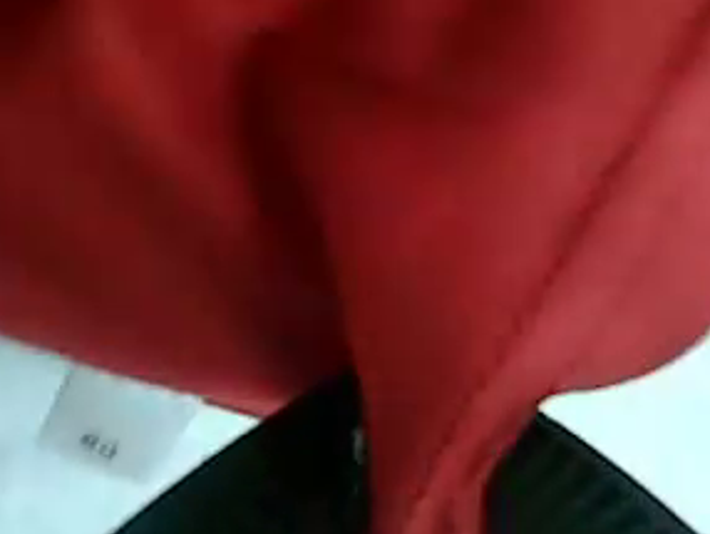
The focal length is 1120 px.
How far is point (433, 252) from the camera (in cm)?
12.4
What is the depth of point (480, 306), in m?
0.125
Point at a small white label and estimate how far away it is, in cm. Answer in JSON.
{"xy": [112, 423], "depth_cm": 15.2}
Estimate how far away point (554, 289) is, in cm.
12.7
